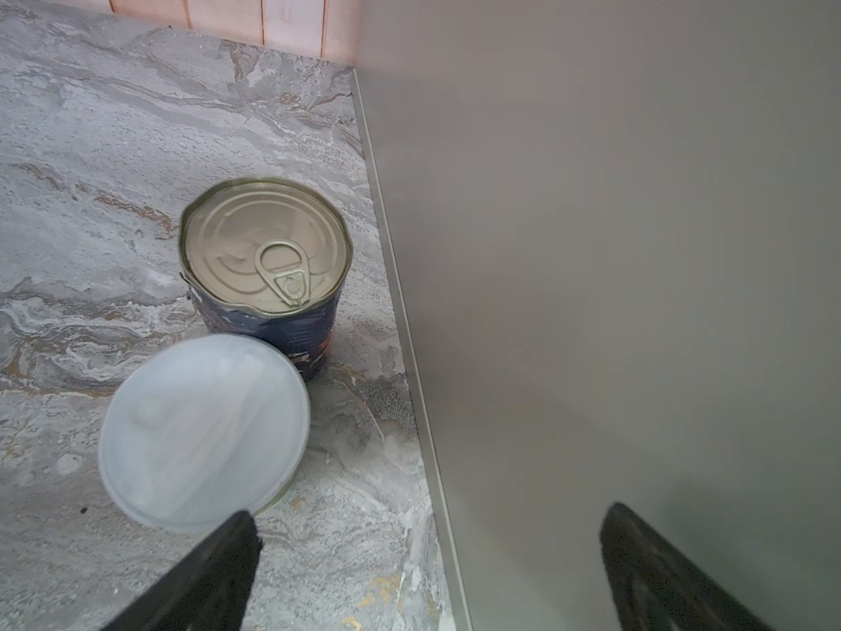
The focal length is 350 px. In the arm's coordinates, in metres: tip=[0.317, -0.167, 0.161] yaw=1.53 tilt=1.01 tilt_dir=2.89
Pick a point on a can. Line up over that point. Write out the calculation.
Can: pixel (265, 240)
Where the gripper would land: (349, 536)
Error right in the image ≈ -0.065 m
Error up in the image ≈ 0.112 m
Image right, in the arm's axes = (cos(yaw), sin(yaw)) = (cos(1.53), sin(1.53)) = (0.041, 0.999)
Image up, in the arm's axes = (-sin(yaw), cos(yaw)) = (-0.999, 0.041)
Move = error right × image right + error up × image up = -0.065 × (0.041, 0.999) + 0.112 × (-0.999, 0.041) = (-0.115, -0.060) m
Goal = tip + move = (0.317, -0.167) + (-0.115, -0.060) = (0.202, -0.227) m
Length of the move = √((-0.115)² + (-0.060)²) = 0.130 m
Lined up before moving (within 0.02 m)? 0.130 ≥ 0.02, so no
